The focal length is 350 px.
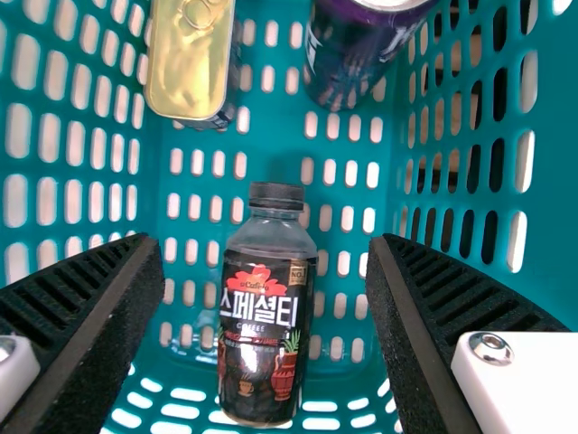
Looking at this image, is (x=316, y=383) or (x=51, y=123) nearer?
(x=51, y=123)

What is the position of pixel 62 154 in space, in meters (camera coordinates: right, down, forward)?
(-0.128, -0.033, 0.198)

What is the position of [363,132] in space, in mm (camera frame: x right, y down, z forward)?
(61, -65, 290)

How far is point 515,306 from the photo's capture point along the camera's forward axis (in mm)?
82

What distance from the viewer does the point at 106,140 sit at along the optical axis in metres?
0.231

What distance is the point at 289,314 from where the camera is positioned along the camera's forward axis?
0.748 feet

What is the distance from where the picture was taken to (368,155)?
29.1cm

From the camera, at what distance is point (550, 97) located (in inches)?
5.23

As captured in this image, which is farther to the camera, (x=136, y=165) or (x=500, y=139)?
(x=136, y=165)

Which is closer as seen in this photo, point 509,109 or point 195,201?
point 509,109

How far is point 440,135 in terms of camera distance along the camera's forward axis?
0.218 metres

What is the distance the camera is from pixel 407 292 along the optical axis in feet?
0.298

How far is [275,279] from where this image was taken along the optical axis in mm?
226

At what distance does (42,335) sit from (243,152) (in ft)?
0.769

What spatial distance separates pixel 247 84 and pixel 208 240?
134 mm

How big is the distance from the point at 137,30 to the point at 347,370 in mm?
312

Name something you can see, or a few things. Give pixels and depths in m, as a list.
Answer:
- coffee bottle (261, 316): 0.227 m

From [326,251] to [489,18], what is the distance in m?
0.191
